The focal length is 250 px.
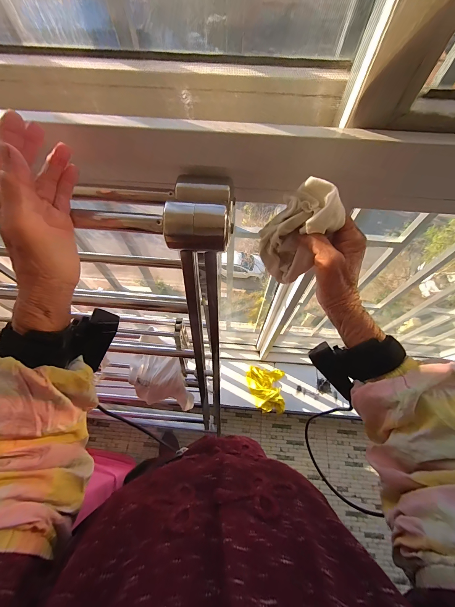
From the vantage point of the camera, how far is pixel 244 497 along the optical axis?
0.684 ft

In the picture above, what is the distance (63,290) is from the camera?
23.6cm

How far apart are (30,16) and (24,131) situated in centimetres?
14.8

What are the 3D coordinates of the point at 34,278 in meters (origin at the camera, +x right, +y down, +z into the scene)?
(-0.164, -0.022, 0.211)

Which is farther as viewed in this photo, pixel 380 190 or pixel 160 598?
pixel 380 190

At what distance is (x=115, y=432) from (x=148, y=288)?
0.75 m

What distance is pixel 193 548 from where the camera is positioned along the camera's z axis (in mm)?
164

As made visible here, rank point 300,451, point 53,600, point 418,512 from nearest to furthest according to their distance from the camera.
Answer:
point 53,600 → point 418,512 → point 300,451

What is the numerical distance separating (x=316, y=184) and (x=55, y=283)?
269mm

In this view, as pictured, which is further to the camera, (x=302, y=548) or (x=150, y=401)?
(x=150, y=401)

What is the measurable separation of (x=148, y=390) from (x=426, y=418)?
540 millimetres

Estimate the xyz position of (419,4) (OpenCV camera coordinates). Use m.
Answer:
(0.137, -0.214, 0.178)

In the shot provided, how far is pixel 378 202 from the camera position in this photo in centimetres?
32.9

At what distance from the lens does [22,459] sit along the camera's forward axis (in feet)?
0.72

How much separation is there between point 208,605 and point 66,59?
48.4 cm

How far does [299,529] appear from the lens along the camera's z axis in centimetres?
17.8

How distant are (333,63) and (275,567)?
0.44 metres

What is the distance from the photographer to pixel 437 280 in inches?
35.97

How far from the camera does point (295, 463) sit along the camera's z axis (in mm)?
1116

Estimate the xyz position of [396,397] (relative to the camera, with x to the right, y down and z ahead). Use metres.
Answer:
(0.154, 0.086, 0.227)

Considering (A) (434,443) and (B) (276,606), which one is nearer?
(B) (276,606)

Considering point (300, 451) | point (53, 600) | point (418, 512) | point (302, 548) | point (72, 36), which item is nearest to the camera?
point (53, 600)

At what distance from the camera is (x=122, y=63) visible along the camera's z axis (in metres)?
0.27
